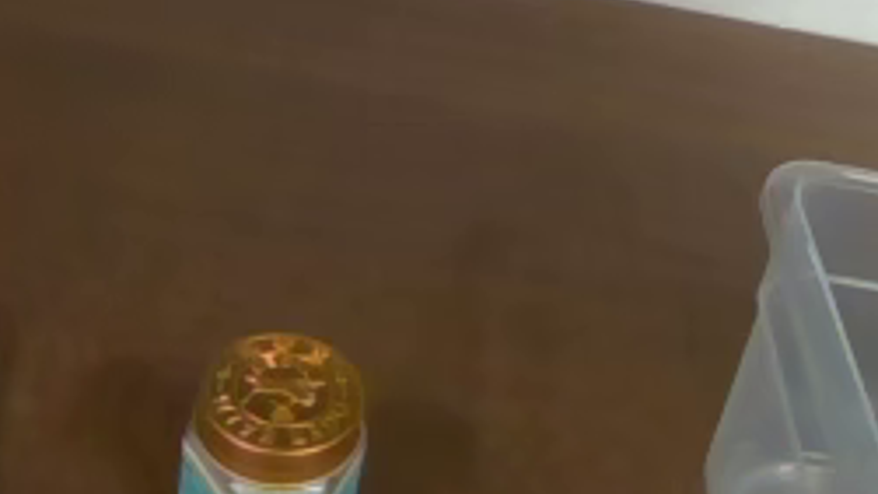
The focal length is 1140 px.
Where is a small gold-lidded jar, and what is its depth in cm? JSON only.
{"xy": [278, 429], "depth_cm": 25.5}
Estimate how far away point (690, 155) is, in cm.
49.6
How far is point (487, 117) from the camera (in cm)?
49.4
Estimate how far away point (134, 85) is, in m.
0.462
